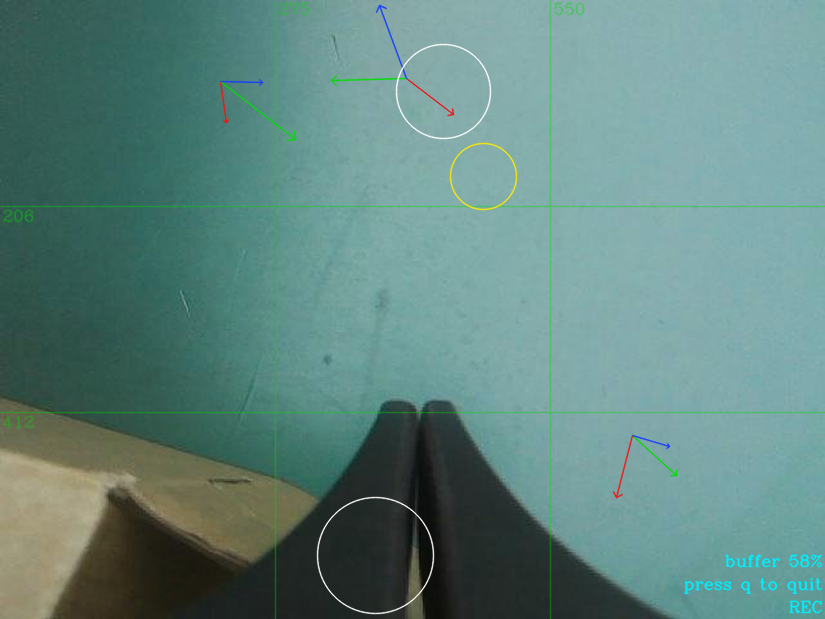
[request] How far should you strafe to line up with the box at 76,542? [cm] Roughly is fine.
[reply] Left: 6 centimetres.
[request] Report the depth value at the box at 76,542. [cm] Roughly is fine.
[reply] 12 centimetres.
